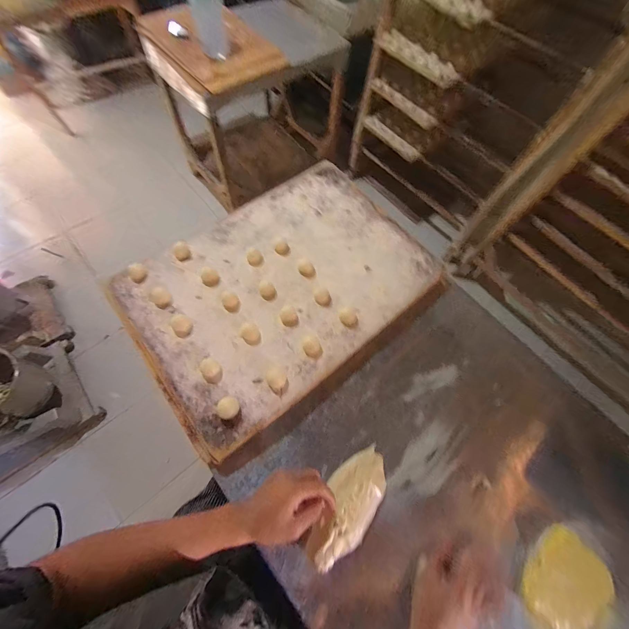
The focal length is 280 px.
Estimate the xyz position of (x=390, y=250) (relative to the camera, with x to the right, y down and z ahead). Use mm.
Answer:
(171, -145, 625)

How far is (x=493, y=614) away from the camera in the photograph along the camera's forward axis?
0.41 meters

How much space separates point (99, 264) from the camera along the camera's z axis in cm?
164.9

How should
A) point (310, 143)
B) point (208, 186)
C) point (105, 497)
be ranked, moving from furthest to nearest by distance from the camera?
1. point (310, 143)
2. point (208, 186)
3. point (105, 497)

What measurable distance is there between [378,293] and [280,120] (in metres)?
2.02

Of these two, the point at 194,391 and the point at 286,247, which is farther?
the point at 286,247

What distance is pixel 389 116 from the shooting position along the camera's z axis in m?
1.56

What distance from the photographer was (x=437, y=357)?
575 millimetres

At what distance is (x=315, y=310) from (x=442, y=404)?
0.30 m

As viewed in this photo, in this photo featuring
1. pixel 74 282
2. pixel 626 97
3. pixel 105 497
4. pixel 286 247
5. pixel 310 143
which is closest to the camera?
pixel 286 247

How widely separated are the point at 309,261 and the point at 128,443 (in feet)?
4.28

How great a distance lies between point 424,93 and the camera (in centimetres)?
141.7

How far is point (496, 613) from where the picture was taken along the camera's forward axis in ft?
1.36

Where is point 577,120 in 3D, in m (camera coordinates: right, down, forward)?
(0.887, -0.655, 0.930)

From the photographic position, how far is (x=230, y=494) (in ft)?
1.49

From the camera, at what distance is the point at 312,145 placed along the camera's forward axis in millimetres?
2143

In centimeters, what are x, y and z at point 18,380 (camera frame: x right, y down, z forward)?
(-111.8, 24.8, 104.2)

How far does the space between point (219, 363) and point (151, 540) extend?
0.833ft

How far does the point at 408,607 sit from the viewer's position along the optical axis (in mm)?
407

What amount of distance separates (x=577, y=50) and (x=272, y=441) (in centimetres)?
146.0

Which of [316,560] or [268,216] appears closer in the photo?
[316,560]

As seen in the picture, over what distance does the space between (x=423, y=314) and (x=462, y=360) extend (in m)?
0.12

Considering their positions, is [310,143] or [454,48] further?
[310,143]
